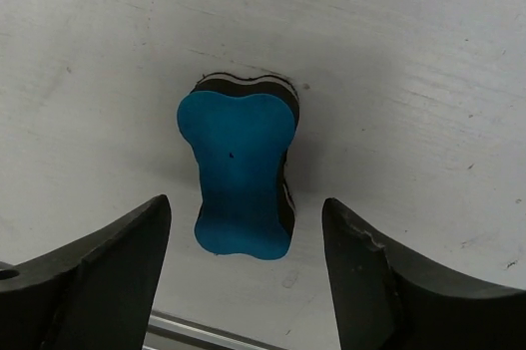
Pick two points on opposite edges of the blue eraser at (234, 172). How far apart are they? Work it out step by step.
Actual size ≈ 7.0 cm
Endpoints: (231, 254), (239, 77)
Apparent size = √((239 − 231)² + (254 − 77)²) = 177 px
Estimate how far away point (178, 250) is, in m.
0.193
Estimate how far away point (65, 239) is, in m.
0.203
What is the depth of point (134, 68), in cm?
14.5
